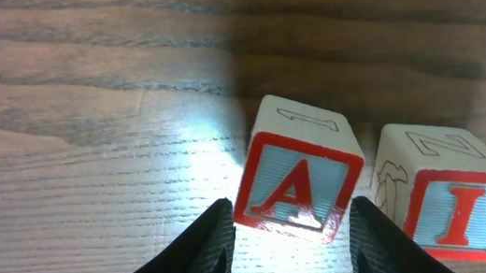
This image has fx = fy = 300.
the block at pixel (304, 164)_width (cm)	2.9
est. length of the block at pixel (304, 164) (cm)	4.1
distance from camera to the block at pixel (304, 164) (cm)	7.9
